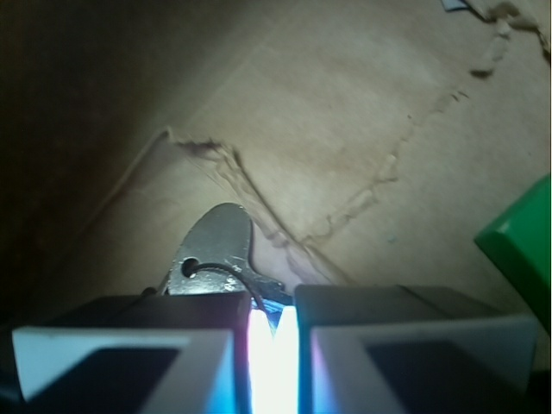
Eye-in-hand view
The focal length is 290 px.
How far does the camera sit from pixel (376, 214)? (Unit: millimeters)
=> Somewhere near 80 mm.
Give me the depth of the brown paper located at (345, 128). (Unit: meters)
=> 0.088 m from the camera.
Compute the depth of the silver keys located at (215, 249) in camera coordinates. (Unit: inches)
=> The camera is 3.3 in from the silver keys located at (215, 249).
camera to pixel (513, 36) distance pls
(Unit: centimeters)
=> Maybe 8.1 cm.
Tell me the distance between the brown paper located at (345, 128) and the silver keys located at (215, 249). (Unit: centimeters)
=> Straight line: 5.4 cm.
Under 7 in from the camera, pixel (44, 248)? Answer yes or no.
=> Yes
